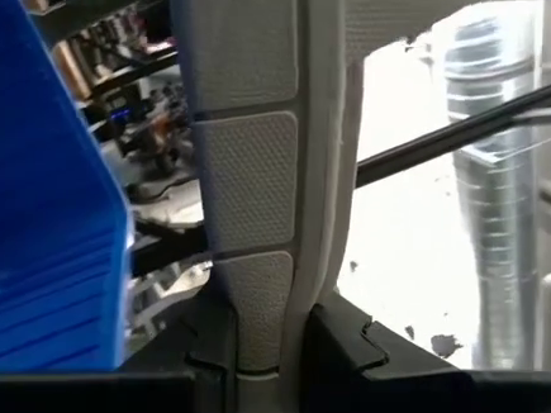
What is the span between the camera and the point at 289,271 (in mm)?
79

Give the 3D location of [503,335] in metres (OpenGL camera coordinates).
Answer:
(1.945, -1.109, -3.704)

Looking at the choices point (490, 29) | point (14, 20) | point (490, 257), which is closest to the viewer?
point (14, 20)

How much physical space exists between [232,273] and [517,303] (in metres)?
4.017

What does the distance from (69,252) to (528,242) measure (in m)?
3.573

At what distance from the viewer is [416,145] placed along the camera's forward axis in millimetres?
713

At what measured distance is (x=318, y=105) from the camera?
0.071 m

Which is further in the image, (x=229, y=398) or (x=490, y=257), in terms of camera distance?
(x=490, y=257)

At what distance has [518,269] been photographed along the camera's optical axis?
10.990 ft

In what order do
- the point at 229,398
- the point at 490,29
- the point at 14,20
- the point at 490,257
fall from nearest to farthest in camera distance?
the point at 229,398
the point at 14,20
the point at 490,29
the point at 490,257

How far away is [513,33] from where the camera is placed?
8.059 ft

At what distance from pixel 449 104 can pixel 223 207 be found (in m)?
3.120

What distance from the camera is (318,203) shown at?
7.6 centimetres

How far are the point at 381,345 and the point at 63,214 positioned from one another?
1.546ft

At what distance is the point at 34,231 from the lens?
1.486ft

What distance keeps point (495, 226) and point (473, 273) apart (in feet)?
2.294

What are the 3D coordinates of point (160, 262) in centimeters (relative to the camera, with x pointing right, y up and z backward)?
(-18.7, -9.1, -64.7)

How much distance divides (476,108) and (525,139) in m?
0.393

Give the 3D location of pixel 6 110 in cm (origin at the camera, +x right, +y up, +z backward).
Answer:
(-28.7, 10.3, -41.0)

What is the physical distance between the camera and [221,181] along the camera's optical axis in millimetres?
72

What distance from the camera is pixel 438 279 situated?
401.6 cm

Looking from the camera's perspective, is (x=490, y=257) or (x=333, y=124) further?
(x=490, y=257)

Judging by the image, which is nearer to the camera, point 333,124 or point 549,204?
point 333,124
